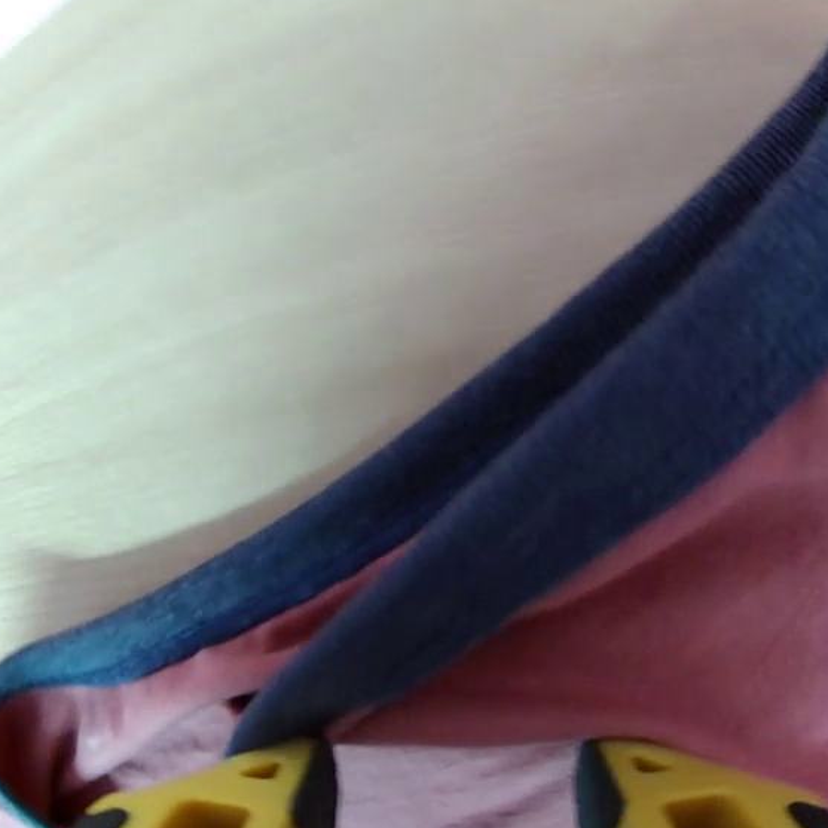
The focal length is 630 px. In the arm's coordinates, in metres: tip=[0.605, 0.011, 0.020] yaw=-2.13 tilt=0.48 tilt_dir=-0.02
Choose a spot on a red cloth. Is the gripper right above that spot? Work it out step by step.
Red cloth: at (757, 553)
Going straight down, the gripper lands at: (468, 754)
Gap right in the image ≈ 0.043 m
Gap up in the image ≈ 0.035 m
Image right, in the arm's axes = (cos(yaw), sin(yaw)) = (cos(-2.13), sin(-2.13)) = (-0.531, -0.848)
Image up, in the arm's axes = (-sin(yaw), cos(yaw)) = (0.848, -0.531)
Move = gap right · image right + gap up · image up = 0.043 · (-0.531, -0.848) + 0.035 · (0.848, -0.531) = (0.007, -0.055) m
New position = tip + move = (0.605, 0.011) + (0.007, -0.055) = (0.612, -0.044) m
Length of the move = √(0.007² + (-0.055)²) = 0.055 m
Lined up (within 0.02 m)? 0.055 ≥ 0.02, so no
